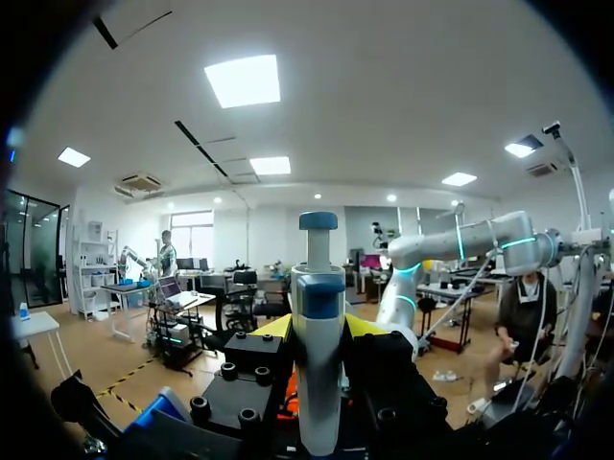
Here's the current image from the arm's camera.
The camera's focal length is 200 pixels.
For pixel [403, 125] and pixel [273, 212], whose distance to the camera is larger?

Pixel [273, 212].

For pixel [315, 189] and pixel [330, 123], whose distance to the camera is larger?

Pixel [315, 189].

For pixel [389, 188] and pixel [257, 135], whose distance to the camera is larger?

Pixel [389, 188].

